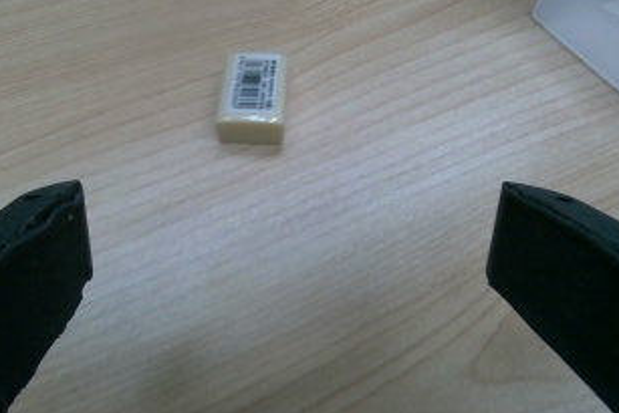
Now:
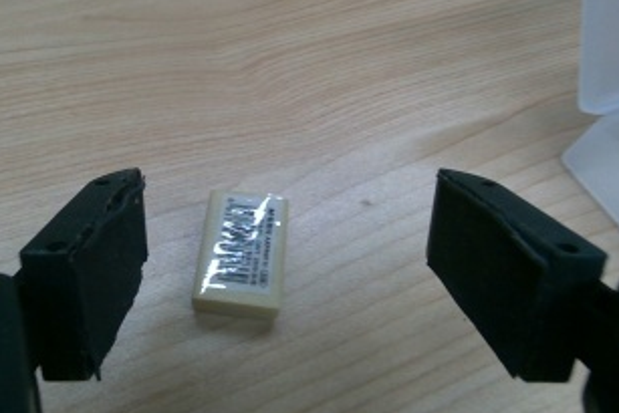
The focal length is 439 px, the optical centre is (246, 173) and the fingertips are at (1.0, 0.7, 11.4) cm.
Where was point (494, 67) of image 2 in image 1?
out of view
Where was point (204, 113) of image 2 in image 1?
[220, 12]
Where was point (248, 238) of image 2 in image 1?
[256, 79]
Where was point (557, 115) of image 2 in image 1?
out of view
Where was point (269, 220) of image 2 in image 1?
[272, 68]
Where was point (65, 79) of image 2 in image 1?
[106, 0]
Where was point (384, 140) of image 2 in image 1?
[372, 16]
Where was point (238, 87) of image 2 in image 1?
out of view
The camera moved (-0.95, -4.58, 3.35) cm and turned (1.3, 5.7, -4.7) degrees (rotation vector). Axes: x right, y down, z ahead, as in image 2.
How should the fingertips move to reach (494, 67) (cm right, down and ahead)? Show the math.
Match in image 1: out of view, so can't triangulate
Estimated depth: about 17.9 cm
Right of the camera = (x - centre x) * depth / focal length = (494 - 246) * 17.9 / 439 = 10.1 cm
Down from the camera = (y - centre y) * depth / focal length = (67 - 173) * 17.9 / 439 = -4.3 cm
From the fingertips = (right, down, depth) - fingertips = (10.1, -4.3, 17.9) - (1.0, 0.7, 11.4) = (9.1, -5.0, 6.5) cm
Between the fingers? no
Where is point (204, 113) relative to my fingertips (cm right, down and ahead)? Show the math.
Match in image 1: (220, 12)
Lens distortion: small
Corrected for the turn = (220, 12) rotated by (-1.3, -5.7, 4.7) degrees = (189, 18)
Shift in y = 18 - 113 = -95 px
Pixels from centre = 18 - 173 = -155 px
Depth = (focal length * move down - pixels from centre * move ahead) / shift = (439 * (-4.58) - (-155) * 3.35) / (-95) = (-2010.62 - (-519.25)) / (-95) = -1491.37 / (-95) = 15.7 cm
Right of the camera = (x - centre x) * depth / focal length = (204 - 246) * 15.7 / 439 = -1.5 cm
Down from the camera = (y - centre y) * depth / focal length = (113 - 173) * 15.7 / 439 = -2.1 cm
From the fingertips = (right, down, depth) - fingertips = (-1.5, -2.1, 15.7) - (1.0, 0.7, 11.4) = (-2.5, -2.8, 4.3) cm
Between the fingers? no
